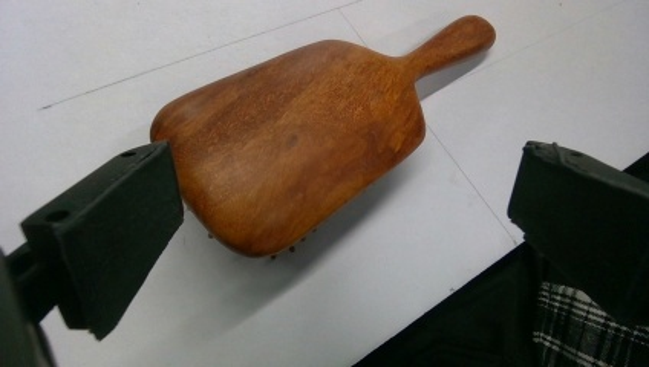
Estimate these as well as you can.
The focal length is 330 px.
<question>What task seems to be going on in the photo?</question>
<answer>A gripper seems to be about to pick up, or to have just put down, a hairbrush on a white surface.</answer>
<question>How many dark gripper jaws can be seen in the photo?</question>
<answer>There are two dark gripper jaws.</answer>
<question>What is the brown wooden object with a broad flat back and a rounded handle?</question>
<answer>A wooden paddle hairbrush</answer>
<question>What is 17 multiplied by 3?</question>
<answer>17 multiplied by 3 is 51.</answer>
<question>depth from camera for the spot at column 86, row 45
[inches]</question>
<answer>The camera is 8.1 inches from the spot at column 86, row 45.</answer>
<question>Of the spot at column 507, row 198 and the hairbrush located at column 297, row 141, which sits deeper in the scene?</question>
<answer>The spot at column 507, row 198 is further away.</answer>
